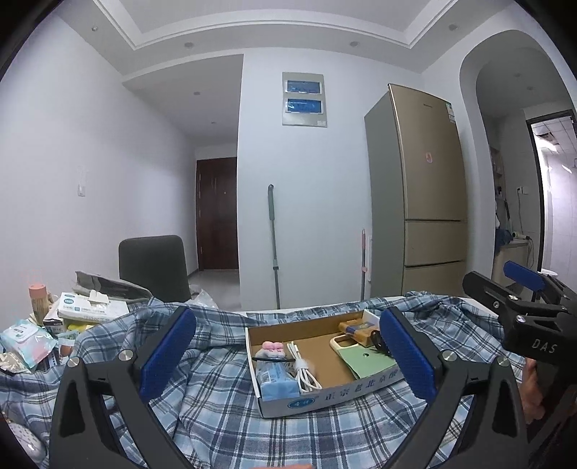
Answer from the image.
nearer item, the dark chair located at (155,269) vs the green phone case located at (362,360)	the green phone case
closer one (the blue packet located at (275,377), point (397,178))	the blue packet located at (275,377)
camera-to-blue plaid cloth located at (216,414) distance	20cm
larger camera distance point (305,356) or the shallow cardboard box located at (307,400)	point (305,356)
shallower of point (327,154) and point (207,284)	point (327,154)
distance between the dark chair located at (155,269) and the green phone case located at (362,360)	99cm
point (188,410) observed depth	19cm
